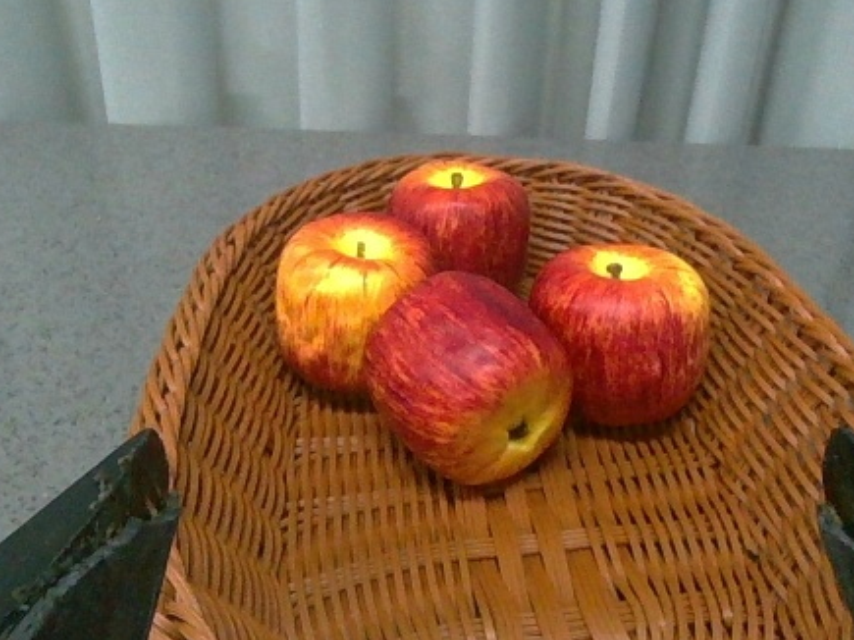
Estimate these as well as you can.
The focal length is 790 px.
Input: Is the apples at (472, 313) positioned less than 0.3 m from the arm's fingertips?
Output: Yes.
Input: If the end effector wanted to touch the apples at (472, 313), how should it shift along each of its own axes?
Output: Right 0.012 m; down 0.076 m; forward 0.149 m.
